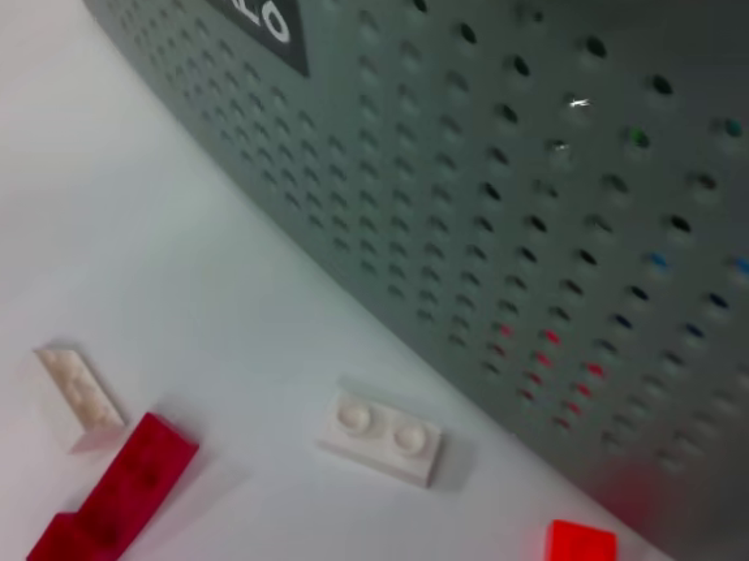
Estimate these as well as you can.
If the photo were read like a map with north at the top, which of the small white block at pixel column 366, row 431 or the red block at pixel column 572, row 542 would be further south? the red block
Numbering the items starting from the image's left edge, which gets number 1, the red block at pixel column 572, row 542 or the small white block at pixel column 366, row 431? the small white block
